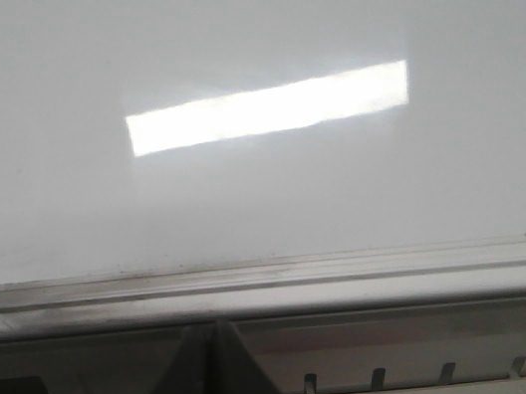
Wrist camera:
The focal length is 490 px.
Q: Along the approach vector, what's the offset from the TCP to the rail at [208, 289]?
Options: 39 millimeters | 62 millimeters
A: 62 millimeters
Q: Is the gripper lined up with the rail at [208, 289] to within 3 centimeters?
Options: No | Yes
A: Yes
